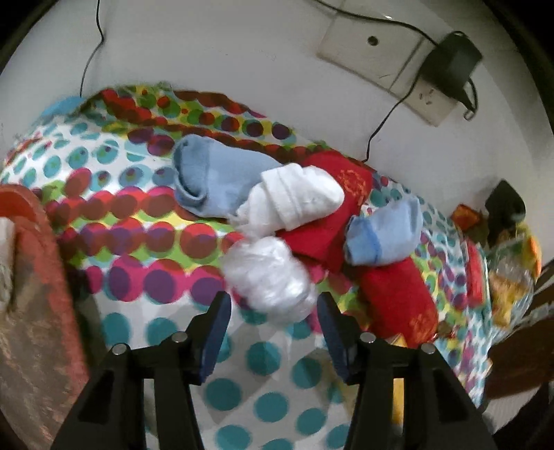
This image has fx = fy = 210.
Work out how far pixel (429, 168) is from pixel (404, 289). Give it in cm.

21.7 centimetres

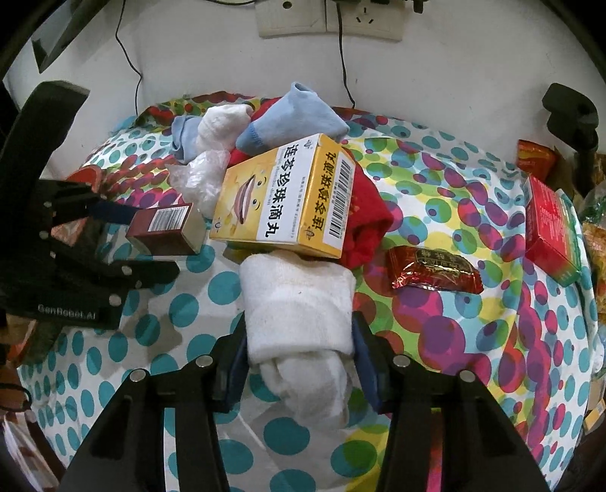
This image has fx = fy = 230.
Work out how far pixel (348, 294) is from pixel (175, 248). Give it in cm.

13.0 centimetres

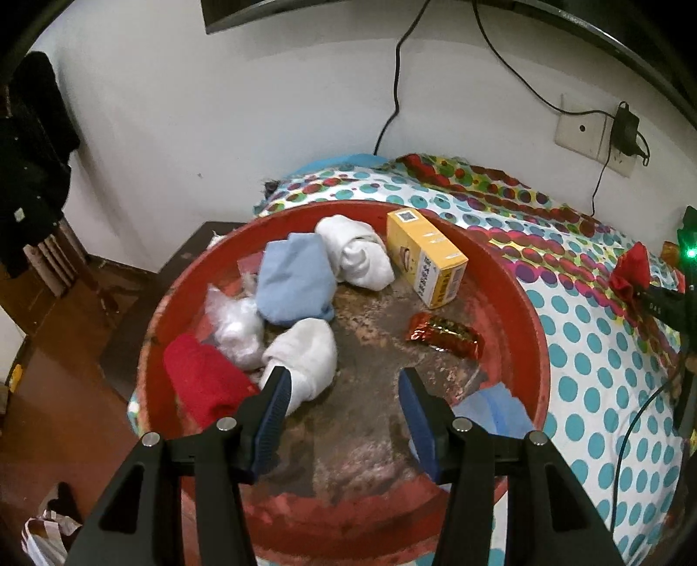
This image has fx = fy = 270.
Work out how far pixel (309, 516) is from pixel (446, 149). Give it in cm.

47.8 centimetres

